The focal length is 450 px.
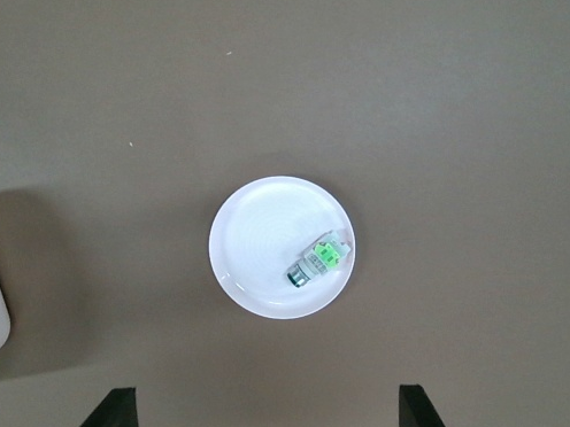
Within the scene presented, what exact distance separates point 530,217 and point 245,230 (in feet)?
1.171

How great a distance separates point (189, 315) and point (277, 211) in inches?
7.35

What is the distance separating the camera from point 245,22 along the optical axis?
53.9 cm

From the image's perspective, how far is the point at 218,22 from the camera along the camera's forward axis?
0.542m

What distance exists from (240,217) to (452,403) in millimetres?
380

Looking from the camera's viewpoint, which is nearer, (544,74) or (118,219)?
(544,74)

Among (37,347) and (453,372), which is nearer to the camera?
(453,372)

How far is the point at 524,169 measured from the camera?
1.757 ft

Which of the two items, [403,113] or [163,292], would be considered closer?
[403,113]

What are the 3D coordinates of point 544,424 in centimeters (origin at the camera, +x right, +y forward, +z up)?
(35.3, 57.8, -28.7)

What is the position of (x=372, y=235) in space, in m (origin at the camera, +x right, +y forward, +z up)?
(0.112, 0.562, -0.029)

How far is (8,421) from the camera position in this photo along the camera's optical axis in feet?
2.106

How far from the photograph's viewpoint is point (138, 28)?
550 millimetres

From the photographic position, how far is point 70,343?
0.617m

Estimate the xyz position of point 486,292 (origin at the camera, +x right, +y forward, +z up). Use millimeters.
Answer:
(260, 560, -101)

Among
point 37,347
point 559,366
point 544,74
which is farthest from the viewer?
point 37,347

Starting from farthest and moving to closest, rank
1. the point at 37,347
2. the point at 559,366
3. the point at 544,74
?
the point at 37,347, the point at 559,366, the point at 544,74

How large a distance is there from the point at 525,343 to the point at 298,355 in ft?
0.986

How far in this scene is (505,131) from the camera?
0.531 m

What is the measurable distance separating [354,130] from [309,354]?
299 millimetres

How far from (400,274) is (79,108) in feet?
1.503

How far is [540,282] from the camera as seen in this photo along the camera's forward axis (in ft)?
1.813

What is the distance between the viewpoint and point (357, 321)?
22.81 inches
